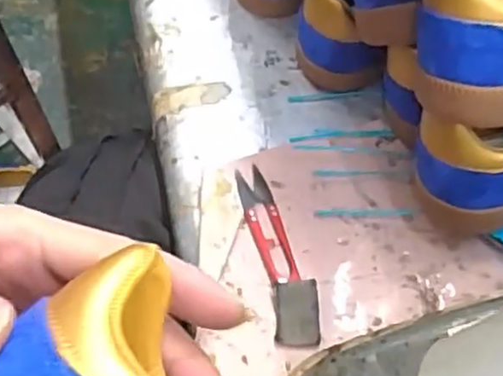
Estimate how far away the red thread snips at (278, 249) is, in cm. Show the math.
Opposite edges: (254, 164), (302, 349)
Physical size ≈ 13.2 cm
Apparent size = √((302 - 254)² + (349 - 164)²) = 191 px
Focal length ≈ 680 px
Distance = focal length · physical size / apparent size = 680 · 13.2 / 191 = 47.0 cm
